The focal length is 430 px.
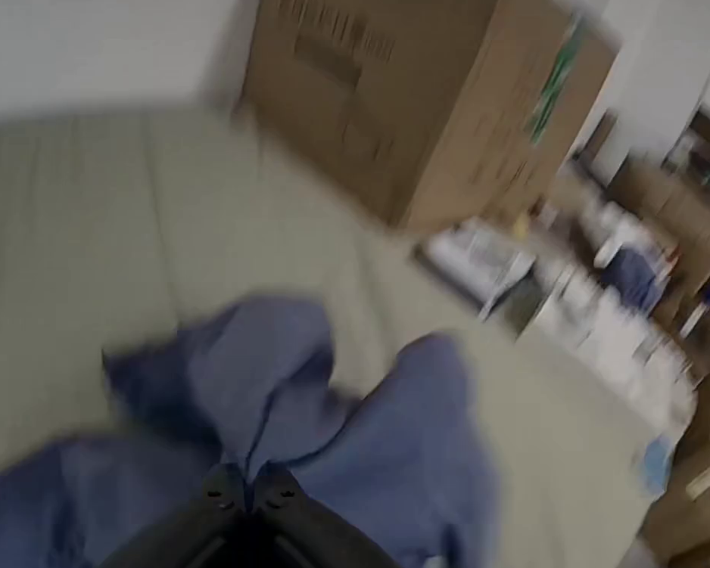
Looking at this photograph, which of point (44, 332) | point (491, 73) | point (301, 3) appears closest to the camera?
point (44, 332)

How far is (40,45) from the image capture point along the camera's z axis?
1.960 ft

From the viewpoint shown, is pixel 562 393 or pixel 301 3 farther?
pixel 301 3

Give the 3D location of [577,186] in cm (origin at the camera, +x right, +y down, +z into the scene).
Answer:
(69.6, -28.9, 121.4)

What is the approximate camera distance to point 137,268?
0.46 metres

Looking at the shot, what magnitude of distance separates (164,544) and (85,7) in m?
0.94

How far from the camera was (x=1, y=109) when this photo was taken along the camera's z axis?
619 mm

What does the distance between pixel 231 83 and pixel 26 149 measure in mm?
554

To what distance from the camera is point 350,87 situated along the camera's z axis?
70.9 centimetres

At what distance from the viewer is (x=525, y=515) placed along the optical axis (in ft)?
1.38

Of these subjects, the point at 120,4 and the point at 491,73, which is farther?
the point at 120,4

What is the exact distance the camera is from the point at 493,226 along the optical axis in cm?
87.7

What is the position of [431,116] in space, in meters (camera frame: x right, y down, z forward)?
(0.120, -0.244, 0.608)

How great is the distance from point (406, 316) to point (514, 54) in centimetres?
41.5

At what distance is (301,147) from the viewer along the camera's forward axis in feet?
2.79

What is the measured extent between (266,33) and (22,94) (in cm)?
55.1

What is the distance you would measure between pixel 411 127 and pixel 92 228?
1.597 ft

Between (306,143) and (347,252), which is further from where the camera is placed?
(306,143)

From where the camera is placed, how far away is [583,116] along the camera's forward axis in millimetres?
859

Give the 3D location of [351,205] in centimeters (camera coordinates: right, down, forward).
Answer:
(-0.4, -13.7, 75.0)

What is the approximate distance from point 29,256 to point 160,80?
615 millimetres

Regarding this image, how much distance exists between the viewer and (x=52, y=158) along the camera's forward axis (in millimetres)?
557

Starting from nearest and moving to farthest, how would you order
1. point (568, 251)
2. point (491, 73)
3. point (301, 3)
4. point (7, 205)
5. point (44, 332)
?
point (44, 332) → point (7, 205) → point (491, 73) → point (301, 3) → point (568, 251)
